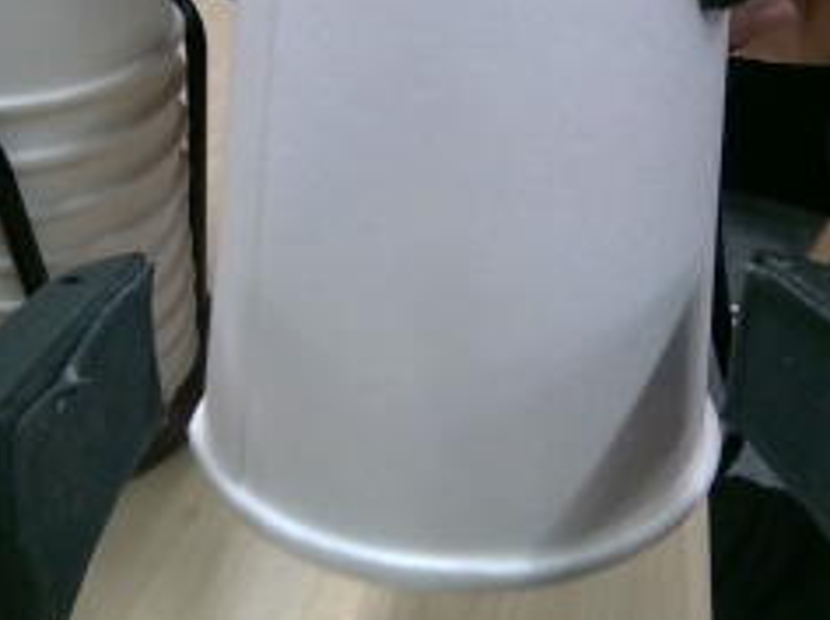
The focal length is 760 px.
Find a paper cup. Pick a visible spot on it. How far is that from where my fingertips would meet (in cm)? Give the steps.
Where the fingertips would meet: at (436, 295), depth ≈ 11.4 cm
Paper cup: at (471, 215), depth ≈ 8.8 cm
Forward = object depth − fingertip depth = 8.8 − 11.4 = -2.6 cm
Right of the fingertips ≈ 0.2 cm
Down from the fingertips ≈ -1.1 cm
Distance = √(forward² + right² + down²) = √((-2.6)² + 0.2² + (-1.1)²) = 2.8 cm
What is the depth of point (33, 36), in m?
0.160
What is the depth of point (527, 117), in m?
0.086
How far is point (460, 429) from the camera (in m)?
0.095
